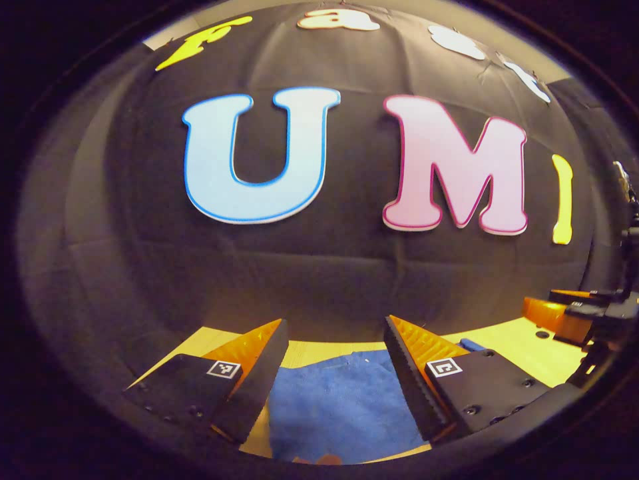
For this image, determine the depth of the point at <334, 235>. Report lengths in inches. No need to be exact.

I'd say 13 in.

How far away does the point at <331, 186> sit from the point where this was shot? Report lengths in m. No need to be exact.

I'd estimate 0.33 m.

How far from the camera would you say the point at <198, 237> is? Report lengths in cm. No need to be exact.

Depth: 38 cm.

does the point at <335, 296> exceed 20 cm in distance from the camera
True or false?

true

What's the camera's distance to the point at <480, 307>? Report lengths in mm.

Maybe 348 mm.

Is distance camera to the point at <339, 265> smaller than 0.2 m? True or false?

false

